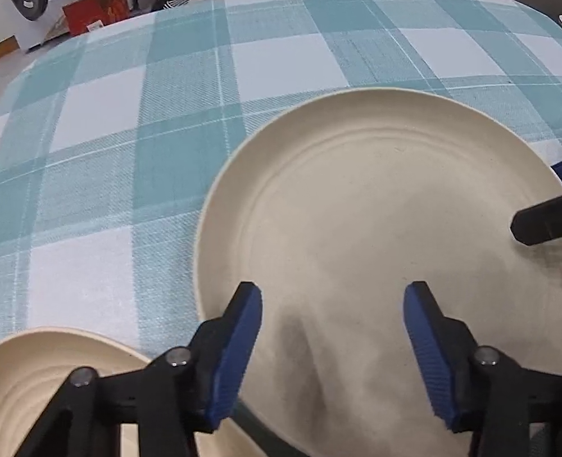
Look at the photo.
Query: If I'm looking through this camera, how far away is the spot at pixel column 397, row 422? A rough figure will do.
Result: 5 inches.
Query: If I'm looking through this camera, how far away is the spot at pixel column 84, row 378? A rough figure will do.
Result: 3 inches.
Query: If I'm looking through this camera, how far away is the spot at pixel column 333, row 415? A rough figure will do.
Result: 5 inches.
